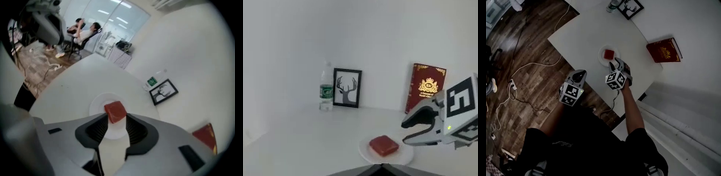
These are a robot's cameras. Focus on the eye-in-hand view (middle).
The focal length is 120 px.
1. What's the minimum gripper opening that fits around the meat at pixel (382, 145)? (in centimeters) Roughly is fine. Number only.
7
2. depth of the meat at pixel (382, 145)
(in centimeters) Roughly is fine. Number only.
32
